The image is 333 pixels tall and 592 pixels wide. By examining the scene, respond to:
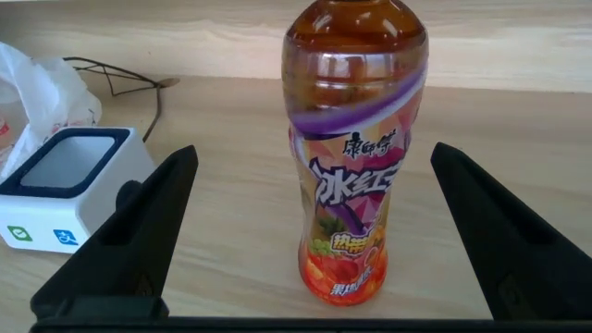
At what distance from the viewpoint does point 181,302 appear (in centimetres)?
23.2

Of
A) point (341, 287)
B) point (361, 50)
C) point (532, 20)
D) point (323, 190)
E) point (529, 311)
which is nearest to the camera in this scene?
point (529, 311)

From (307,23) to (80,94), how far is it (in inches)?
17.39

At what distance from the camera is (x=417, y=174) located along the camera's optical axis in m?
0.311

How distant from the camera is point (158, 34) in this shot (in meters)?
0.564

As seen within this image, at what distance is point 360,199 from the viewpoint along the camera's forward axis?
0.142 m

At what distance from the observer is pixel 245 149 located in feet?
1.241

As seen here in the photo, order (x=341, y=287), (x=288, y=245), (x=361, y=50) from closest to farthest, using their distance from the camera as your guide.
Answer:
(x=361, y=50) → (x=341, y=287) → (x=288, y=245)

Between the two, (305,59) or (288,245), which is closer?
(305,59)

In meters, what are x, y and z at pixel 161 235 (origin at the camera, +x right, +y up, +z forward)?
(-0.039, -0.021, 0.089)

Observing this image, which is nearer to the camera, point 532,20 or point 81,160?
point 81,160

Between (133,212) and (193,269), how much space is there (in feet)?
0.612

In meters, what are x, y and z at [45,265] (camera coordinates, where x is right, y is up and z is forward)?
(-0.222, -0.089, 0.267)

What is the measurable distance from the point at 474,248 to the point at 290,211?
0.208 meters

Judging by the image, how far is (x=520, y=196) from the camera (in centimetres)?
27.7

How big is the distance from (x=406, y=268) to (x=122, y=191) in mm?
260

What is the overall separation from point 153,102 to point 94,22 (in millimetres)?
239

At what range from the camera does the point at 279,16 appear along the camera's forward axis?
0.471 metres

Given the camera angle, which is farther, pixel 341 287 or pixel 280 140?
pixel 280 140

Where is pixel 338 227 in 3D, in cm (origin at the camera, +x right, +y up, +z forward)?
(2.3, -3.2, 15.9)

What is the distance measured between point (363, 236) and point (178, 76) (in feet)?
1.814

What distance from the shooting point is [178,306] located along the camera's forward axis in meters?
0.231

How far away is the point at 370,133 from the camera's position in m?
0.115
